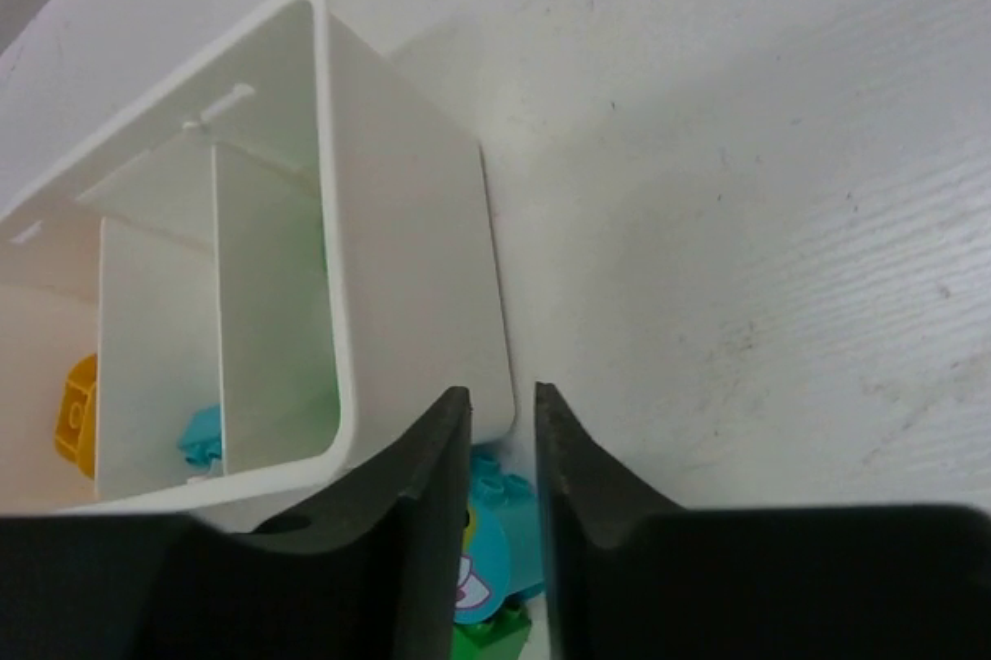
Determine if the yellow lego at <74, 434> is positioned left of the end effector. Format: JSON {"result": true}
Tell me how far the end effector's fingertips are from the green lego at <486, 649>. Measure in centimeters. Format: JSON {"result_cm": 9.7}
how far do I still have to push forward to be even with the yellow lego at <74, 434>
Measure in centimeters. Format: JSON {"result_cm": 8.5}
